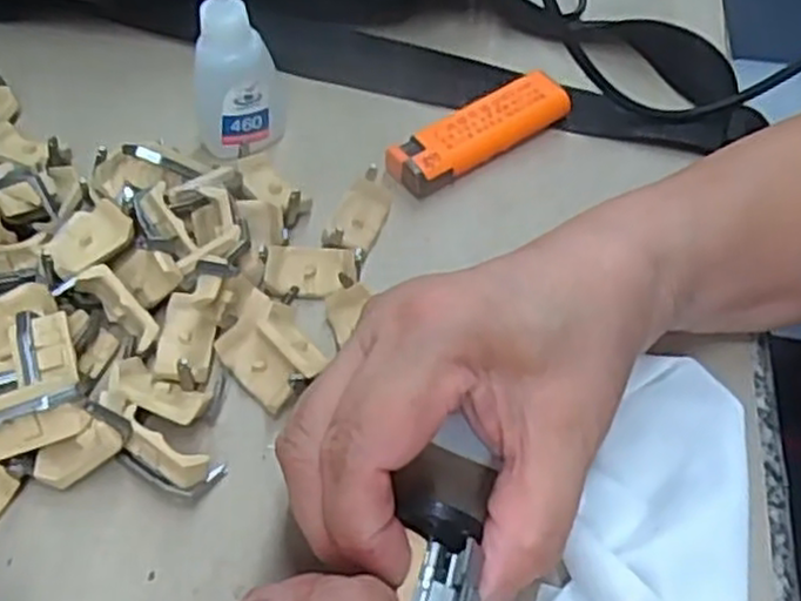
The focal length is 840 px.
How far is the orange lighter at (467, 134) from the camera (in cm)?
34.0
